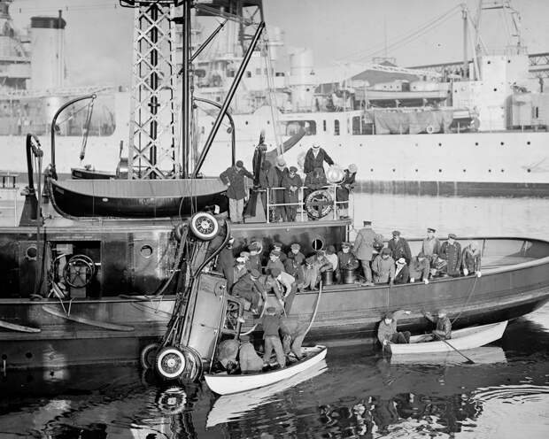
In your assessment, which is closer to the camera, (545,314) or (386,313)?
(386,313)

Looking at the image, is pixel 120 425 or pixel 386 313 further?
pixel 386 313

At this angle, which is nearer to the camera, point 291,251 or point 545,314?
point 291,251

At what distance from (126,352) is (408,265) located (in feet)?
21.0

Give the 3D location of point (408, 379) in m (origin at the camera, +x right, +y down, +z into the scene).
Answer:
(2.61, 3.10, 16.33)

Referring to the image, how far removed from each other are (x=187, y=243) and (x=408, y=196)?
4760cm

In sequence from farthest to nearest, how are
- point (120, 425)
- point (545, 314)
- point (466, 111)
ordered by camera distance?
point (466, 111) > point (545, 314) > point (120, 425)

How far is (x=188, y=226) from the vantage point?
15758 millimetres

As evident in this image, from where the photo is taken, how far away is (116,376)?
16234 mm

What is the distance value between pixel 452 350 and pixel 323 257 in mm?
3458

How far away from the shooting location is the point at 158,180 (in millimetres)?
18750

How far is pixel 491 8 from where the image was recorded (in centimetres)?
7975

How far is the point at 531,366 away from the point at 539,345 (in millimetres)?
1996

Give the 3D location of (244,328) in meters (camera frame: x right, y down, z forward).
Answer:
(-0.59, 2.18, 16.78)

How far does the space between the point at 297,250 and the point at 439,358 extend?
3.77m

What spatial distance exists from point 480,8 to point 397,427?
69.3 metres

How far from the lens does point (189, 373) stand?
1540 cm

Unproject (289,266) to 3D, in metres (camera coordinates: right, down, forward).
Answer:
(0.32, 0.99, 17.55)

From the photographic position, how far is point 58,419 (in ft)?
46.4

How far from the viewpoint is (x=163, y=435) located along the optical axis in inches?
529

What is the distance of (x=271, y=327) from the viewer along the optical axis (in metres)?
15.7

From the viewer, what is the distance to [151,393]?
15.4 m

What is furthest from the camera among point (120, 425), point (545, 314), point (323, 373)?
point (545, 314)
